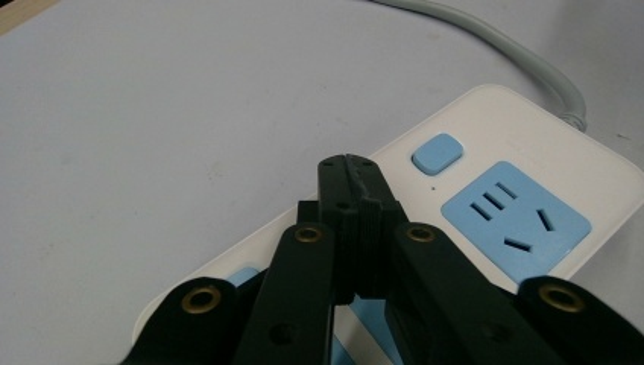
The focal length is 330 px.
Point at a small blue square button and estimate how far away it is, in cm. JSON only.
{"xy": [439, 152], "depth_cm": 11.6}
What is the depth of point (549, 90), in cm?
17.0
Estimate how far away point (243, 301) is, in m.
0.064
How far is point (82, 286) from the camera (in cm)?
13.4
